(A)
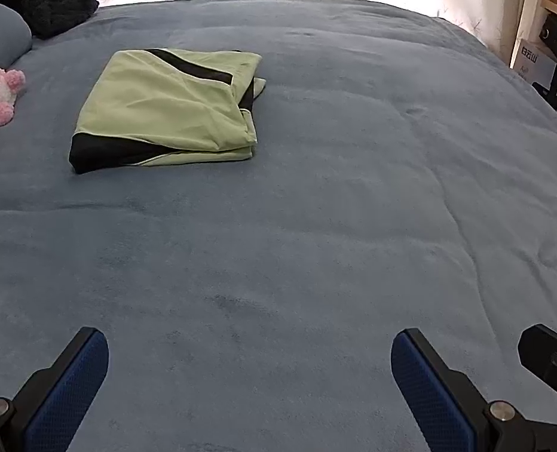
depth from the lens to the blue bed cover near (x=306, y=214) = 0.425 m
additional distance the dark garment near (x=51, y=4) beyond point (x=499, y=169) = 0.346 m
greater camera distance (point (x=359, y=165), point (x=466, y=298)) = point (x=359, y=165)
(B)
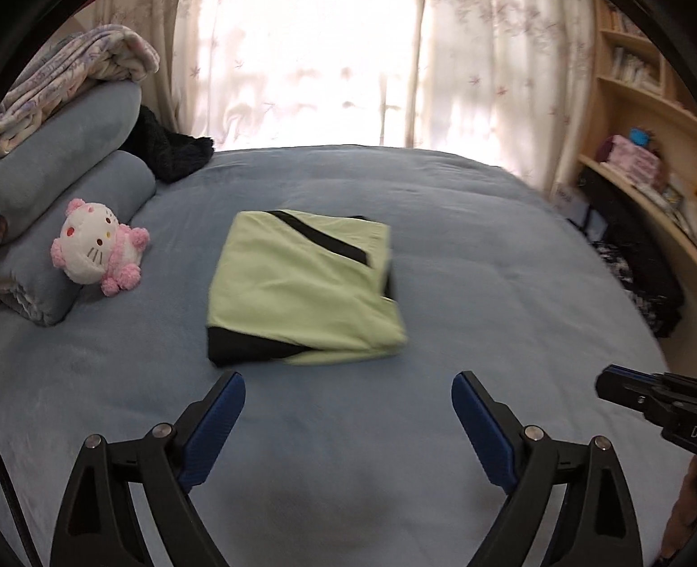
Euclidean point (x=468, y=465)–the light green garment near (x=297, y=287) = 0.322 m
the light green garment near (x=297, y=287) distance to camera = 0.380 m
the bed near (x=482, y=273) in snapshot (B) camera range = 0.514 m
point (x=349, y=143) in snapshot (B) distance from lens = 1.091 m
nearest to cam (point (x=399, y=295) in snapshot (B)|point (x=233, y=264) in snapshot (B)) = point (x=233, y=264) in snapshot (B)
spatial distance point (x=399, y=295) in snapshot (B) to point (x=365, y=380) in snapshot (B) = 0.168 m
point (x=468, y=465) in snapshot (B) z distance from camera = 0.253 m
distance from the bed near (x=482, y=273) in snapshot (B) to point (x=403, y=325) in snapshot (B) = 0.230 m
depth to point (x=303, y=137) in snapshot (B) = 1.054 m
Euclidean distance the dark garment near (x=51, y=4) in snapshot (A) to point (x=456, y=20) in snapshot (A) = 1.439 m
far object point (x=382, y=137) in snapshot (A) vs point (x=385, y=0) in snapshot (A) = point (x=385, y=0) in snapshot (A)
